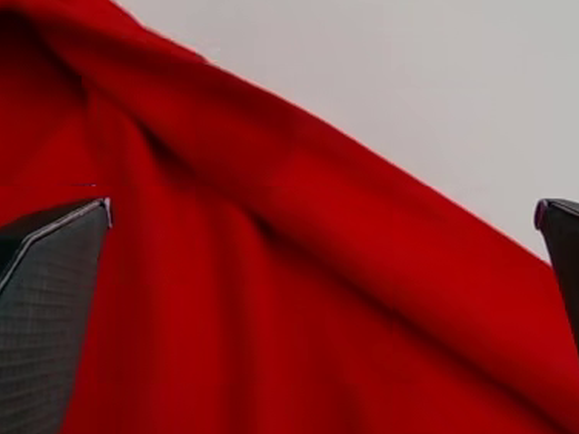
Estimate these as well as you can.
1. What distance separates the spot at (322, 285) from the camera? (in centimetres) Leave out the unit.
18.4
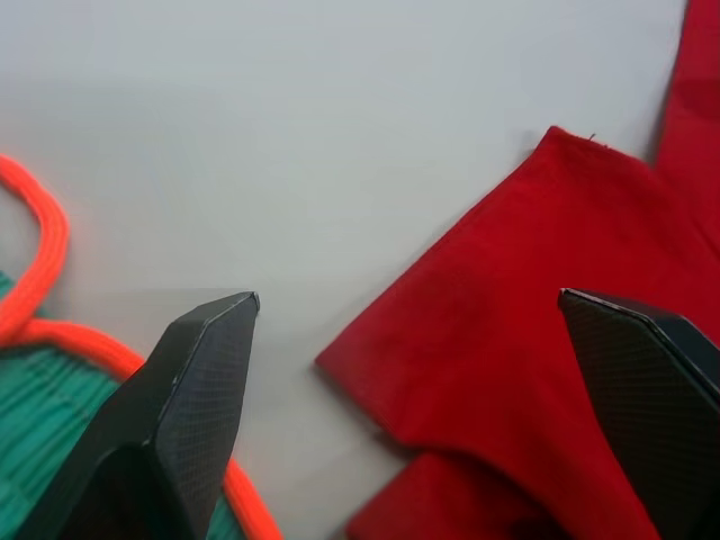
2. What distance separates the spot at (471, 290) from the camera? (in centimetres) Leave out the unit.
12.8
